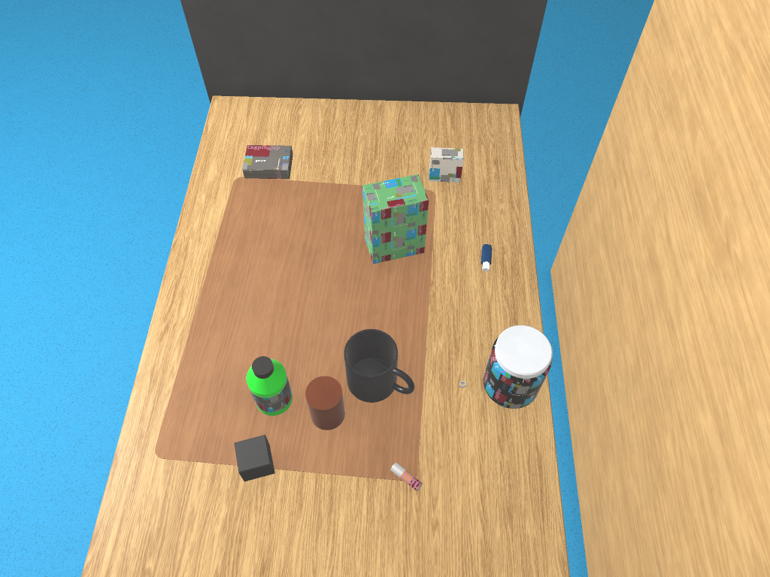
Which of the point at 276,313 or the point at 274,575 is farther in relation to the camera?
the point at 276,313

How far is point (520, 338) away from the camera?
0.948 m

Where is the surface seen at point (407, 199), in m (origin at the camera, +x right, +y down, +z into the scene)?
(0.037, -0.147, 1.060)

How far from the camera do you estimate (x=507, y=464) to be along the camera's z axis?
969 millimetres

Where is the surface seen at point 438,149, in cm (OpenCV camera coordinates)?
(10.2, -26.9, 123.5)

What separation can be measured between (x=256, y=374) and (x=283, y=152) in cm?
54.0

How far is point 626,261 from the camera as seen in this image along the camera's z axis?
1309 mm

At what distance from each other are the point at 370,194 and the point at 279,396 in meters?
0.360

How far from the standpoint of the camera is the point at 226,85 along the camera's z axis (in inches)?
54.79

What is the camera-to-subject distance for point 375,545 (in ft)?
2.973

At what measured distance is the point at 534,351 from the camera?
36.86 inches

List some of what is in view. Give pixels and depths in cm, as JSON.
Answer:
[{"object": "box", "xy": [446, 164], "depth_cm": 123.9}, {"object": "cylinder", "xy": [325, 403], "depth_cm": 93.5}]

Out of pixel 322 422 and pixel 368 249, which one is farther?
pixel 368 249

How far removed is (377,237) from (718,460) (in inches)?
24.49

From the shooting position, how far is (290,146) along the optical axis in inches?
50.96

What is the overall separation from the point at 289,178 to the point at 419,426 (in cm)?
57.2

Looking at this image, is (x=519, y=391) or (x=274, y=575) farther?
(x=519, y=391)

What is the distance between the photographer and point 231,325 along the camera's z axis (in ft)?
3.606
